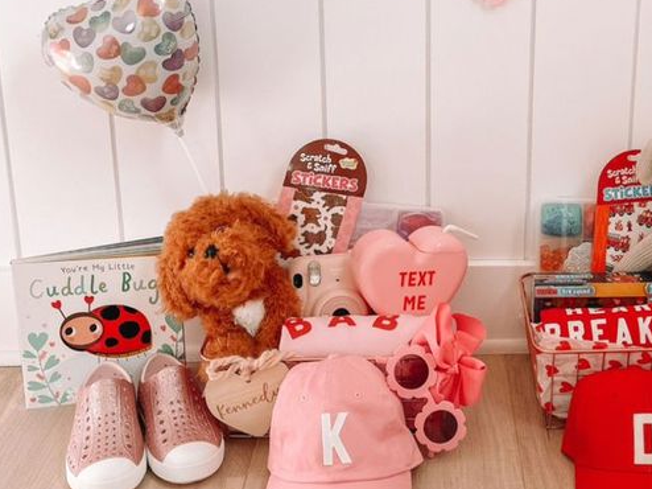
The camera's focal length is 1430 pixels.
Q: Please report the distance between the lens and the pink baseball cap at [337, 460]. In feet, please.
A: Seen from the camera, the pink baseball cap at [337, 460] lies at a depth of 4.9 feet.
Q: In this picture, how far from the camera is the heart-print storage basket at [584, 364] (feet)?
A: In this image, the depth of the heart-print storage basket at [584, 364] is roughly 5.3 feet.
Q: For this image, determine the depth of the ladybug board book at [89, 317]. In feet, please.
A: The camera sees the ladybug board book at [89, 317] at a depth of 5.4 feet.
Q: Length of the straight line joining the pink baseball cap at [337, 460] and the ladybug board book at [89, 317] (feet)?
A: Straight-line distance, the pink baseball cap at [337, 460] to the ladybug board book at [89, 317]: 1.2 feet.
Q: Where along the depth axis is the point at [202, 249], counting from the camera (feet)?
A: The point at [202, 249] is at a depth of 5.3 feet.
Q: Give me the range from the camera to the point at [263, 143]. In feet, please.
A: The range from the camera to the point at [263, 143] is 5.7 feet.
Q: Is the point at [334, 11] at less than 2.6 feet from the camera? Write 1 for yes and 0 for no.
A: 0
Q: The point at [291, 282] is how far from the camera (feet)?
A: From the look of it, the point at [291, 282] is 5.5 feet from the camera.
